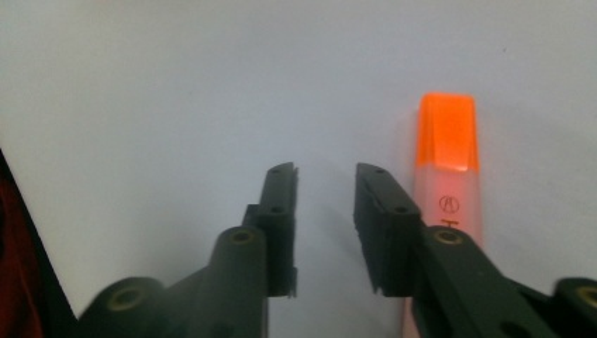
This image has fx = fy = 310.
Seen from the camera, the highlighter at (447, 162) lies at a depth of 13 cm.
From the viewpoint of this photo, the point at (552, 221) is 12 cm away.
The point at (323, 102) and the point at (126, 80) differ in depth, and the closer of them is the point at (323, 102).
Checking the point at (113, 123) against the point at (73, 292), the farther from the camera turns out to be the point at (113, 123).
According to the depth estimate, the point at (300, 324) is 12 cm from the camera.
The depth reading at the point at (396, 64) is 17 cm.
